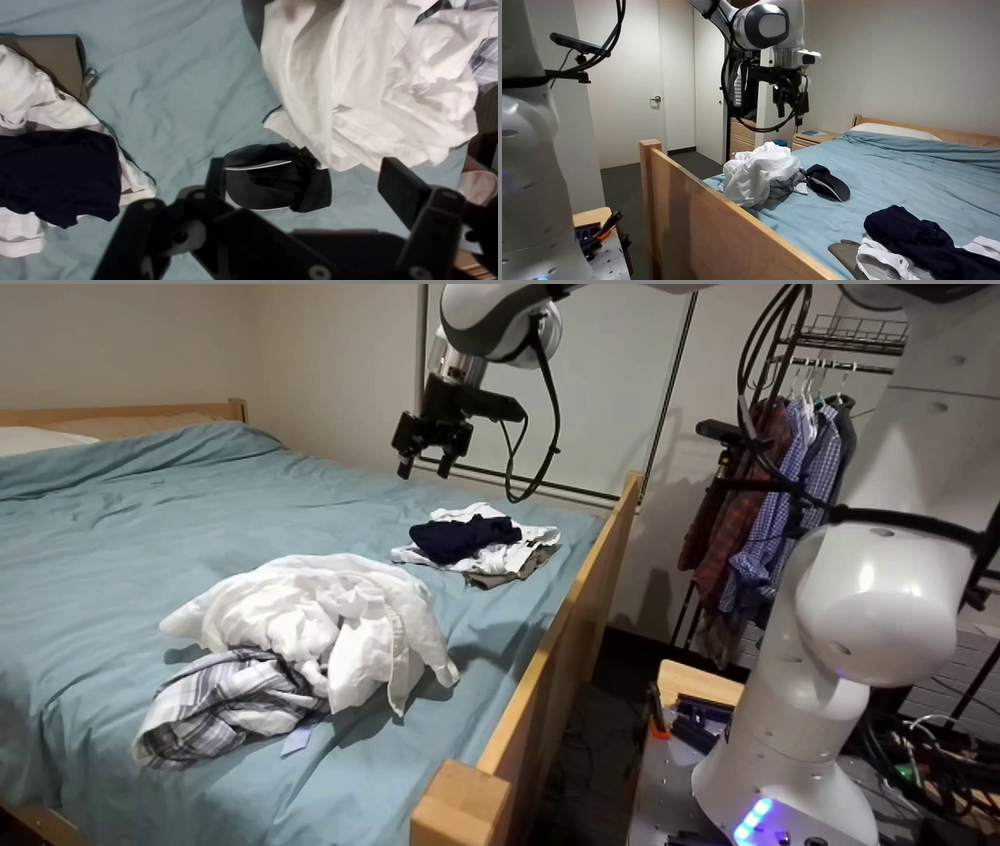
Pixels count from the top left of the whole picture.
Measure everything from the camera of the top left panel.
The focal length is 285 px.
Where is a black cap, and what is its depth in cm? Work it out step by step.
Pixel: (272, 180)
Edges: (275, 209), (279, 143)
Size in pixels = √((279 − 275)² + (209 − 143)²) = 66 px
True size ≈ 14.0 cm
Depth = focal length × true size ÷ size in pixels = 285 × 14.0 ÷ 66 = 60.5 cm
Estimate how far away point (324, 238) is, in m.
0.10
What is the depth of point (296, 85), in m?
0.33
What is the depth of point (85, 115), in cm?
44.1
